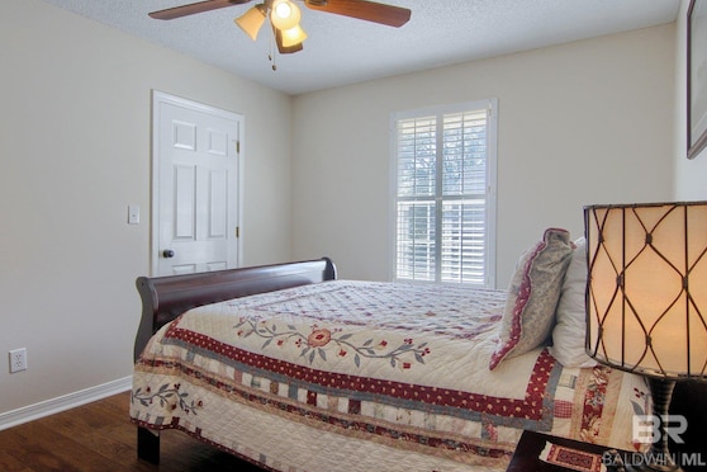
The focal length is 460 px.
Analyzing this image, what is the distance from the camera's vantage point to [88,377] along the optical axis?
3018 mm

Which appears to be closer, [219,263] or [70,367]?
[70,367]

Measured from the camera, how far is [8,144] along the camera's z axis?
2602mm

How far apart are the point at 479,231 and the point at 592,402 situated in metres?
2.56

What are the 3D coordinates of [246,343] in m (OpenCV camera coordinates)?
(-0.43, 0.43, 1.85)

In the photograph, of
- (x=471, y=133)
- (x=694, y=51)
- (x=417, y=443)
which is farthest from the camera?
(x=471, y=133)

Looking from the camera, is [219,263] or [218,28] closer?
[218,28]

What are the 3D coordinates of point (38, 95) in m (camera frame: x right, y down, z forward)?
(-1.91, -0.85, 2.74)

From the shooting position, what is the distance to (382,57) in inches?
144

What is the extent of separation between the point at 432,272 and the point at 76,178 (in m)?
2.75

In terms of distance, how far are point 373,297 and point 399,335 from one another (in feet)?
2.73

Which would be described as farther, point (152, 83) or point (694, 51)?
point (152, 83)

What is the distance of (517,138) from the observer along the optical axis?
11.6ft

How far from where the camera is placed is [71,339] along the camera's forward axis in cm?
293

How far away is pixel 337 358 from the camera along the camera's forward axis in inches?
64.0

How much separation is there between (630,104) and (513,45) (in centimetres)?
92

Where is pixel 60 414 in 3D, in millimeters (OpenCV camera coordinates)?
(-1784, 1081, 2788)

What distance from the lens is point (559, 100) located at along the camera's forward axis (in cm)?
338

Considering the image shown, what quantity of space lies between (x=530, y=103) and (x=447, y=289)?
5.66 feet

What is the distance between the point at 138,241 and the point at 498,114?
9.53ft

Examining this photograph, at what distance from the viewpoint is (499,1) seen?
273 centimetres

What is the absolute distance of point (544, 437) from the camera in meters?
1.13

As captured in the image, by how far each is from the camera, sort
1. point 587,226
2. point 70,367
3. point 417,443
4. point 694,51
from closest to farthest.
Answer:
point 587,226 → point 417,443 → point 694,51 → point 70,367
